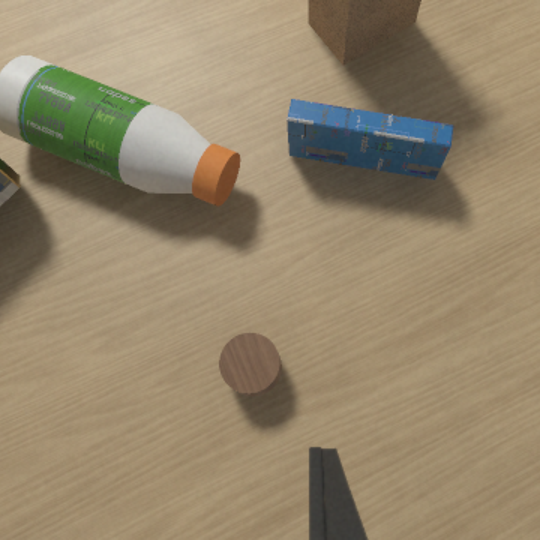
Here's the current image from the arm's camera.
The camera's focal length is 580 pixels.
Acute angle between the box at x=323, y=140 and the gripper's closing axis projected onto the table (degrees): 10°
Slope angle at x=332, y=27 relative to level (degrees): 90°
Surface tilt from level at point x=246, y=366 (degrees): 0°
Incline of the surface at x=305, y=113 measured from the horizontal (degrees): 1°
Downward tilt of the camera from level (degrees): 74°
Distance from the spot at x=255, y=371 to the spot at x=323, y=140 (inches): 5.0 inches
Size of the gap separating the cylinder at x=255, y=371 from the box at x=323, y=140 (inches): 4.2 inches
